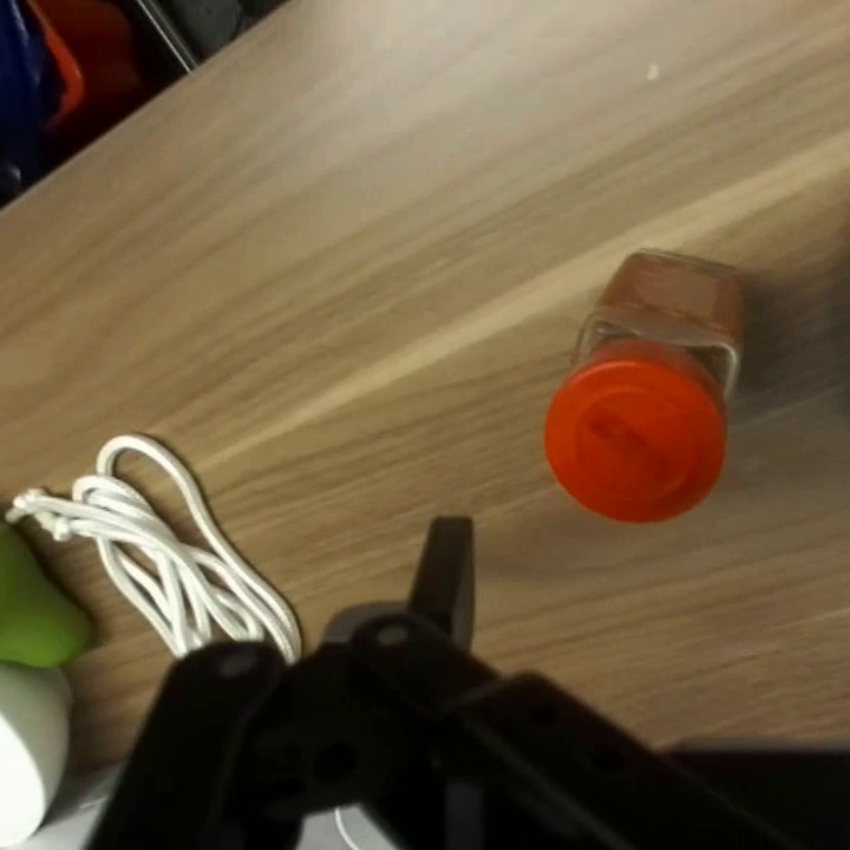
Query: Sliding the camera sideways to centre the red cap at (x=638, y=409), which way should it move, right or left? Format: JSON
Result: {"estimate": "right"}
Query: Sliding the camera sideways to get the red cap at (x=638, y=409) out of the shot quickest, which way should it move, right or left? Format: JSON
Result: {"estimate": "left"}
